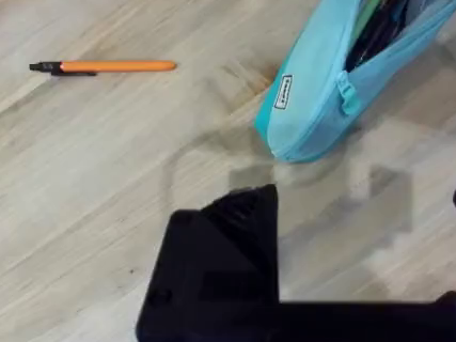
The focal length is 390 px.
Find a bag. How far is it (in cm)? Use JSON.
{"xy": [314, 109], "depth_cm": 32.0}
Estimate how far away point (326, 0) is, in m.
0.340
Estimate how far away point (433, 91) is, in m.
0.412
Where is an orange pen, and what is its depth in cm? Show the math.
Position in the image: (106, 66)
Opposite edges: (30, 69), (175, 67)
Span in the image = sqrt((175 - 30)^2 + (69 - 67)^2) = 145 px
Actual span: about 14.7 cm
Depth = focal length * actual span / span in the image = 390 * 14.7 / 145 = 39.5 cm
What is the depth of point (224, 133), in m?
0.406
